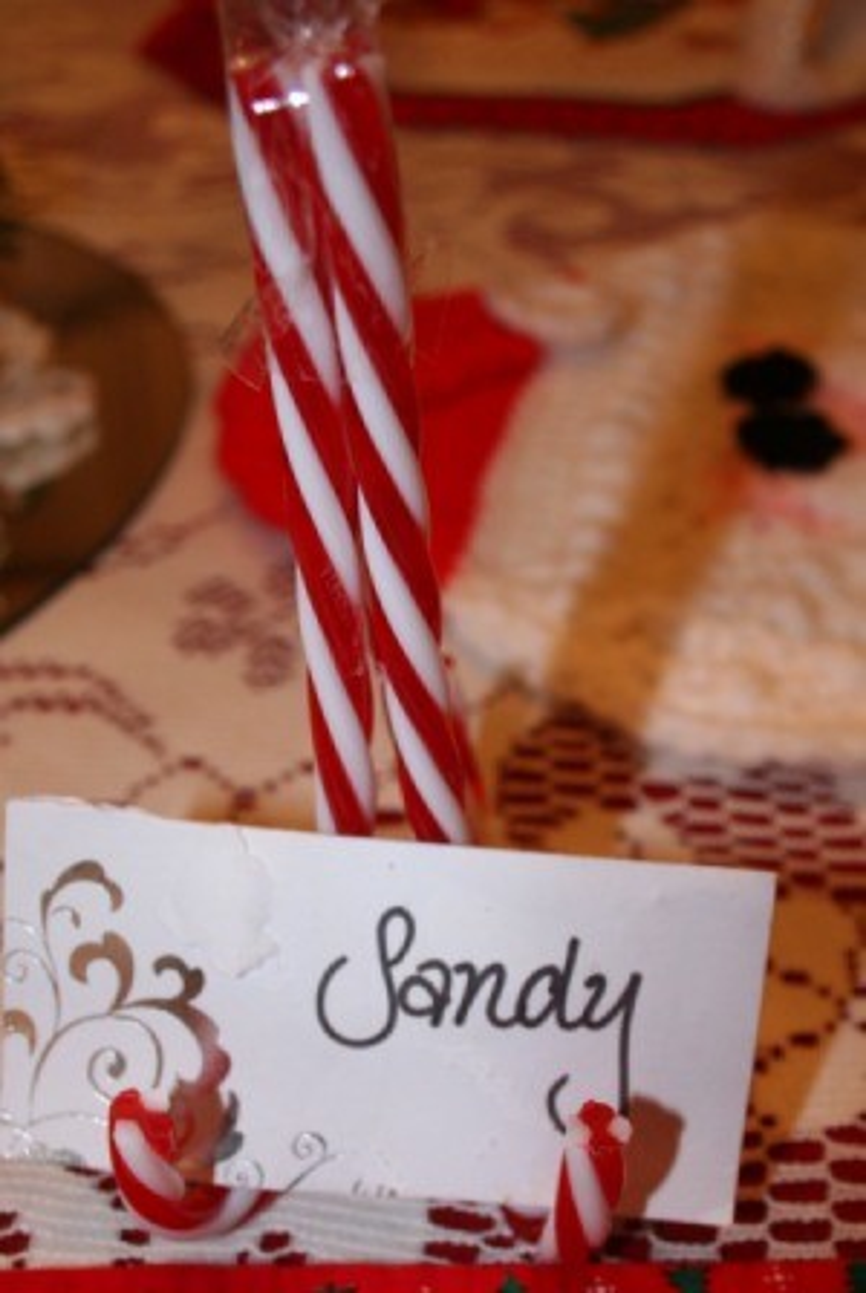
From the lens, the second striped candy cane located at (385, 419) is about 32 centimeters away.
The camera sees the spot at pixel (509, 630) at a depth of 44 centimeters.
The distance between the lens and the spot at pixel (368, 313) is 31 centimeters.
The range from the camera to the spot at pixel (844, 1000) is 38 centimeters.
